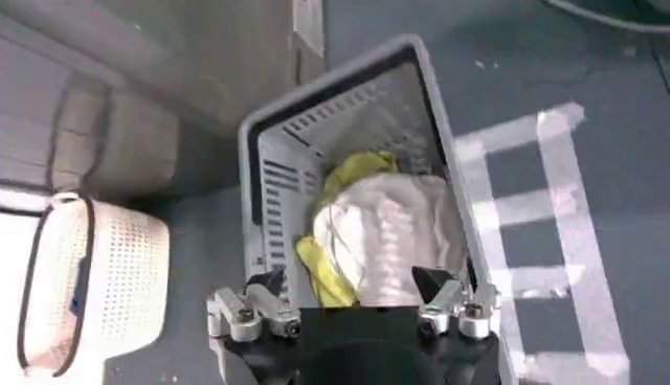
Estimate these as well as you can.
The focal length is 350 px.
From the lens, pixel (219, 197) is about 774 mm away.
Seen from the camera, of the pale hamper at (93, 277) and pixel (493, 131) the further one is the pale hamper at (93, 277).
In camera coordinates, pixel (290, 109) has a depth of 454 mm.
